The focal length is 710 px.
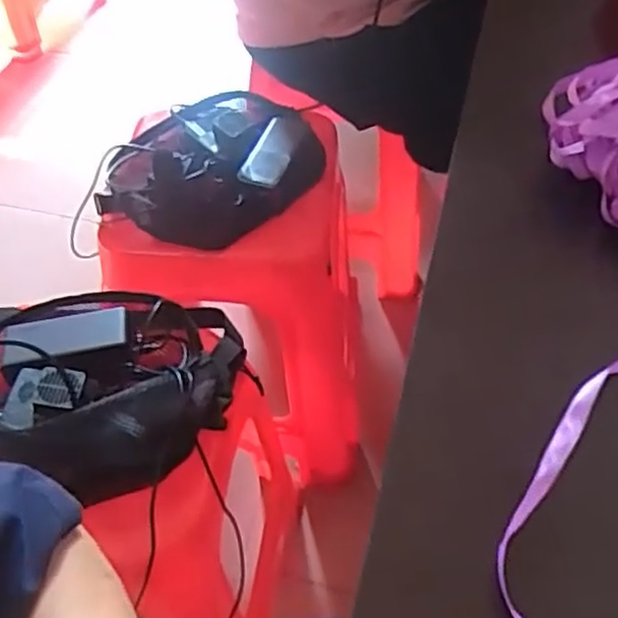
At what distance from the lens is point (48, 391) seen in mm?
659

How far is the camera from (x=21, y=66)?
7.211 ft

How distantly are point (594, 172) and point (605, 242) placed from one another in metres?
0.047

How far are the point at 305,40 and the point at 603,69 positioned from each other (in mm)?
574

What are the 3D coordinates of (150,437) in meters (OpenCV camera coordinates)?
(-0.148, 0.119, 0.666)

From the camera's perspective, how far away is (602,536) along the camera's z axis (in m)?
0.368

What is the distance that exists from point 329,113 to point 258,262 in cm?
35.6

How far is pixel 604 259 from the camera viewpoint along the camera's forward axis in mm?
473

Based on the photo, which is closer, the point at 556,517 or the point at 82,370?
the point at 556,517

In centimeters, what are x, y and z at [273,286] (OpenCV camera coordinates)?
(-4.4, -2.9, 87.9)

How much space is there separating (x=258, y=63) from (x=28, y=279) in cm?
81.2

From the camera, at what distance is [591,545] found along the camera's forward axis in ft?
1.199

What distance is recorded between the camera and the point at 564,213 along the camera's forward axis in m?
0.498

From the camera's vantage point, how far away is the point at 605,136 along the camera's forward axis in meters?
0.472

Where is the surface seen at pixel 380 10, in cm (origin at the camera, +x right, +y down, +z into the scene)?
(9.8, -40.6, 95.0)

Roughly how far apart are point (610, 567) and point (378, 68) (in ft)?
2.634

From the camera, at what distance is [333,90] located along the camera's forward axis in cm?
105.9

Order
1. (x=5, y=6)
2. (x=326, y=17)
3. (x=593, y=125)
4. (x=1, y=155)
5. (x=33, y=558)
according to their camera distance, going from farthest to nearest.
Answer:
1. (x=5, y=6)
2. (x=1, y=155)
3. (x=326, y=17)
4. (x=593, y=125)
5. (x=33, y=558)

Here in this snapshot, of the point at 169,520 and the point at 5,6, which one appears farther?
the point at 5,6

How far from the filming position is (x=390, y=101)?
41.68 inches

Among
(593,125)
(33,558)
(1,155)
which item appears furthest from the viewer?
(1,155)

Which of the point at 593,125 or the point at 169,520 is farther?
the point at 169,520

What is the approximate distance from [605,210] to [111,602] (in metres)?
0.376
